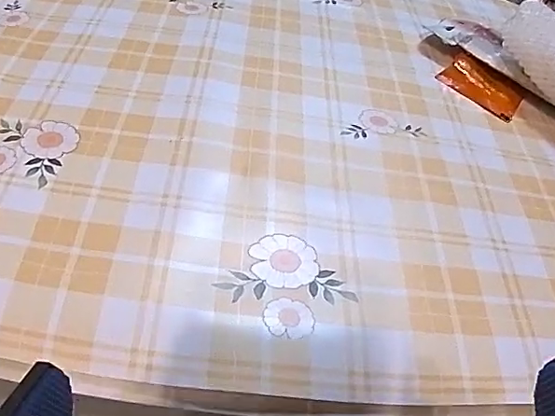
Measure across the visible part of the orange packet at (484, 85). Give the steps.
True size ≈ 7.6 cm
Edges: (449, 63), (518, 107)
Apparent size = √((518 − 449)² + (107 − 63)²) = 82 px
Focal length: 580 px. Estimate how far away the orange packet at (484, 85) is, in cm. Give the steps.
Distance = focal length × true size ÷ apparent size = 580 × 7.6 ÷ 82 = 53.8 cm
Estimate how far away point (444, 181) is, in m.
0.397
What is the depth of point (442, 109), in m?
0.467
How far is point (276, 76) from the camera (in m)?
0.451
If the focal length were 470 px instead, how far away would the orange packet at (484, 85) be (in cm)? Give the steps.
Distance = focal length × true size ÷ apparent size = 470 × 7.6 ÷ 82 = 43.6 cm
